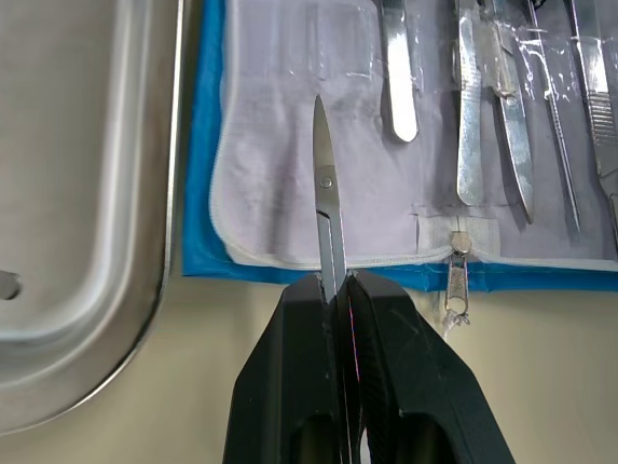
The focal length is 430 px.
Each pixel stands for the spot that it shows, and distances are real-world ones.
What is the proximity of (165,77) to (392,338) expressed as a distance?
126mm

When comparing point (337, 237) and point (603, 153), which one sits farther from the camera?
point (603, 153)

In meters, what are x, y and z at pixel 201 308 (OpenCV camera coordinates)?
(-0.034, 0.024, 0.134)

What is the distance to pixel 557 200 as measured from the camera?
150mm

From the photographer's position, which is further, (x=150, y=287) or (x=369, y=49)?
(x=369, y=49)

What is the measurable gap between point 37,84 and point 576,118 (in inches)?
7.75

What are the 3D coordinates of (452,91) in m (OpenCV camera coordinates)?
(0.052, -0.051, 0.156)

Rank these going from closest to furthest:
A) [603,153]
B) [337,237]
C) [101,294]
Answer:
[337,237] < [101,294] < [603,153]

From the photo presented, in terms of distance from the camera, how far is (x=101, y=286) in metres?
0.131

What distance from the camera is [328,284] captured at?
96mm

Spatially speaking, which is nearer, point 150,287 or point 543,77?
point 150,287

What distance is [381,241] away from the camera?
0.141 m

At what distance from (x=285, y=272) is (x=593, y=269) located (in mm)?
101

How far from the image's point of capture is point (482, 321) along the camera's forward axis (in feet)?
0.463

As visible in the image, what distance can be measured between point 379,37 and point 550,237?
0.093 metres

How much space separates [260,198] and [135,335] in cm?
5.8

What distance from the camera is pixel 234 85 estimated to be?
0.482ft

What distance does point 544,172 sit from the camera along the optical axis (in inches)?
6.01

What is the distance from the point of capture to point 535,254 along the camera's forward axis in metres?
0.145

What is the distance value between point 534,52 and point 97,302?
0.179 metres

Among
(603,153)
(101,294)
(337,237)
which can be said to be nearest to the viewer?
(337,237)

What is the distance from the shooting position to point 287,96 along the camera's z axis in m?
0.150

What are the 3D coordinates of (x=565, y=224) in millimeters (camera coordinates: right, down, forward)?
(88, -2, 148)
